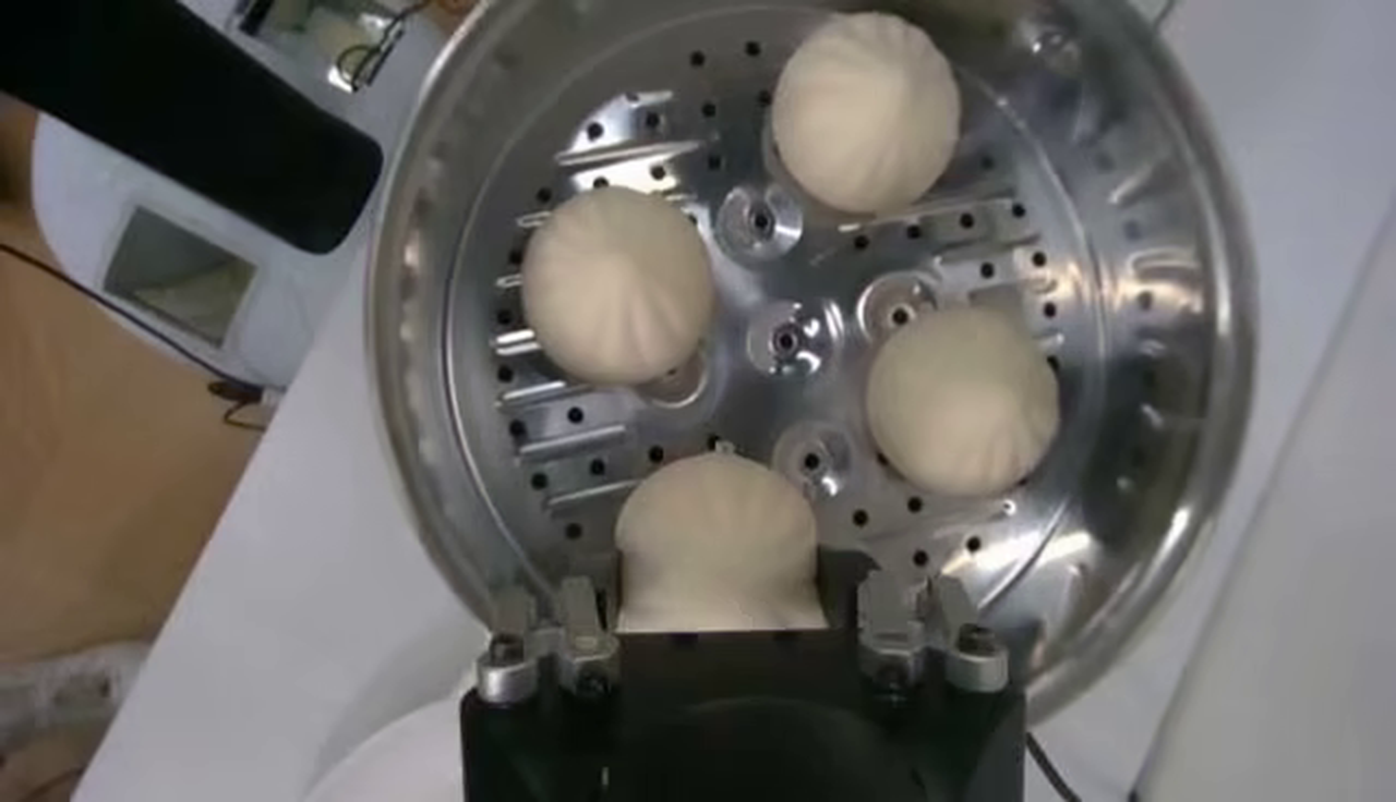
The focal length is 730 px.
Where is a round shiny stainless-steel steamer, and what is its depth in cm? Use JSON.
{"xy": [1078, 229], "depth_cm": 28.2}
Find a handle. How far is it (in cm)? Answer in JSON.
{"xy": [123, 66], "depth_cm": 68.1}
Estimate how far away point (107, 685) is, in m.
1.111
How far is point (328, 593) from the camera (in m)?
0.423
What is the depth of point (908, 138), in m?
0.248
